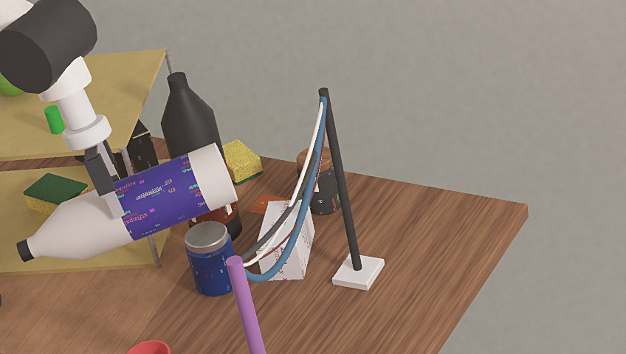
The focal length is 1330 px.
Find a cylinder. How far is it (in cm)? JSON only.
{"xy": [54, 119], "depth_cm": 214.9}
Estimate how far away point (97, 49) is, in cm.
434.6
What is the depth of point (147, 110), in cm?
395.8
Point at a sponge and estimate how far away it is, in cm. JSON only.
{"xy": [241, 162], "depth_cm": 238.2}
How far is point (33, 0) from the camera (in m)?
4.749
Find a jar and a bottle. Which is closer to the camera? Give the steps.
Jar: at (210, 257), depth: about 208.4 cm
Bottle: at (140, 204), depth: about 183.0 cm
Compare the depths: 183.0 < 208.4
Closer: bottle
